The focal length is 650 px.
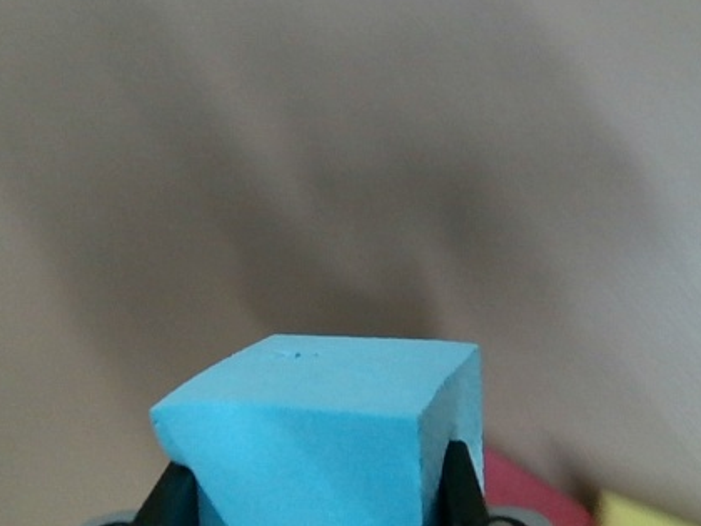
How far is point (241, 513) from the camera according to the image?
13.4cm

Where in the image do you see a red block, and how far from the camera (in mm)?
(538, 495), 251 mm

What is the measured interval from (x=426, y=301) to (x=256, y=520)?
149mm

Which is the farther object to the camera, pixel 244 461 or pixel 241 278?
pixel 241 278

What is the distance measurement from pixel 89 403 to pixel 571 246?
0.248m

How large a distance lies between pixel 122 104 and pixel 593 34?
0.215 metres

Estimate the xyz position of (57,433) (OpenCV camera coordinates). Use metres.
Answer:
(-0.153, 0.089, 0.343)

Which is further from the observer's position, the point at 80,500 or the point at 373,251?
the point at 80,500

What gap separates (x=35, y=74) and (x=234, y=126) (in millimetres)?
118

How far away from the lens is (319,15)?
27.2cm

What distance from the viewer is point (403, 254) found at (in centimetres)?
27.0

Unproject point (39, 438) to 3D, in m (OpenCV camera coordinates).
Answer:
(-0.165, 0.092, 0.348)

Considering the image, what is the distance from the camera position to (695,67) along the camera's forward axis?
226mm

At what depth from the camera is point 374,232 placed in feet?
0.897

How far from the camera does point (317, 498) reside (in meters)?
0.128

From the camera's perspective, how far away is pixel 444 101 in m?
0.258

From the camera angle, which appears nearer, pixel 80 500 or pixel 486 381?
pixel 486 381

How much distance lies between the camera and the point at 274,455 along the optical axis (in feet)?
0.425
